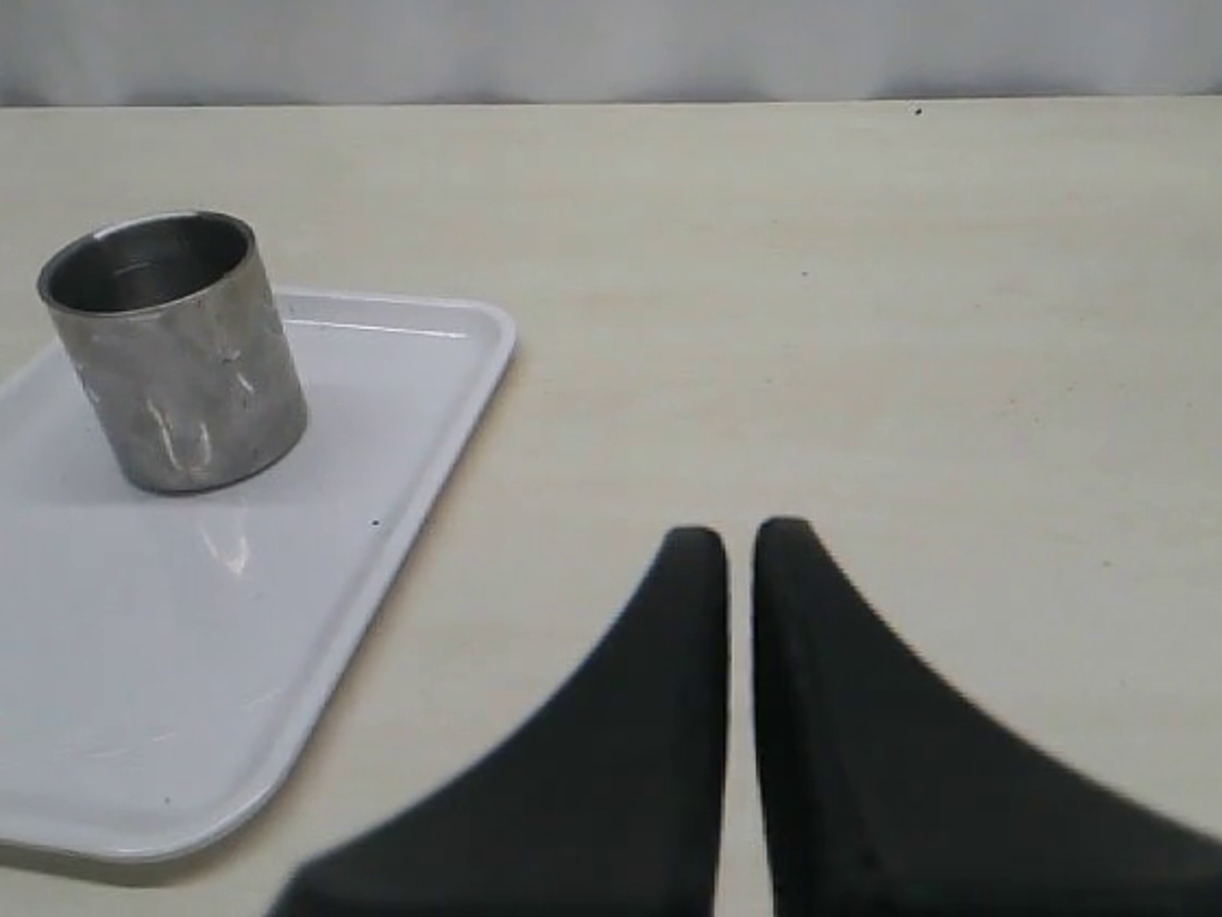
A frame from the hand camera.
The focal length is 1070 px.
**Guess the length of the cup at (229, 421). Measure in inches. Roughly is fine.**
4 inches.

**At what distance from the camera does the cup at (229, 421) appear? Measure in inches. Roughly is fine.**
16 inches.

